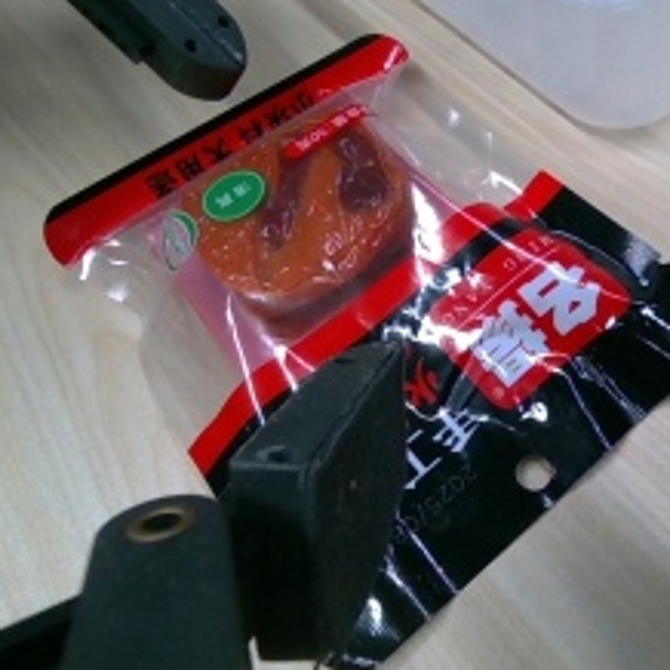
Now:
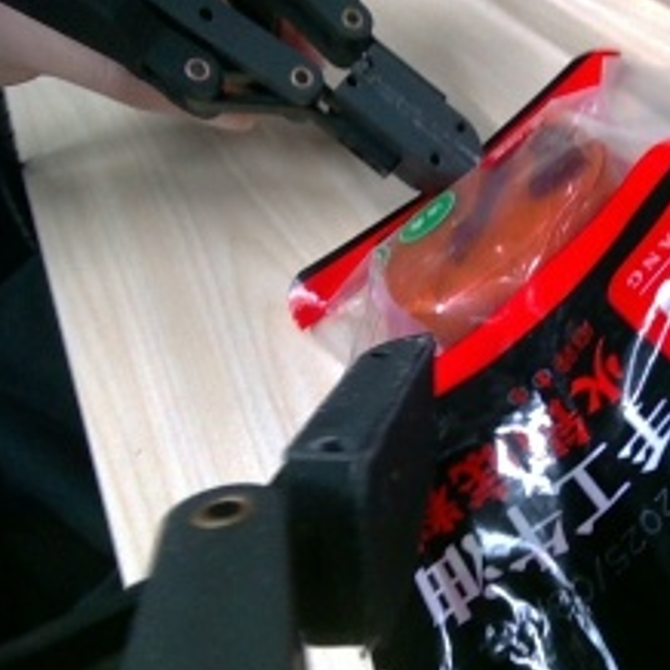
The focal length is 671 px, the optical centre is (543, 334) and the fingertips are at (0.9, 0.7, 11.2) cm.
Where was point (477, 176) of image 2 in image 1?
[276, 157]
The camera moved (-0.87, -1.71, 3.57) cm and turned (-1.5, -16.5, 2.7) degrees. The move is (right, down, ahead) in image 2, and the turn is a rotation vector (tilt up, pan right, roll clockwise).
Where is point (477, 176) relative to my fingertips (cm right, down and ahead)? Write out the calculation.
Same point in image 1: (276, 157)
Lens distortion: too large to triangulate
Estimated depth ≈ 16.7 cm
Right of the camera = (x - centre x) * depth / focal length = (477 - 543) * 16.7 / 671 = -1.6 cm
Down from the camera = (y - centre y) * depth / focal length = (176 - 334) * 16.7 / 671 = -3.9 cm
Offset = (right, down, depth) - fingertips = (-1.6, -3.9, 16.7) - (0.9, 0.7, 11.2) = (-2.5, -4.6, 5.5) cm
Would closing now pinch that exact spot? no
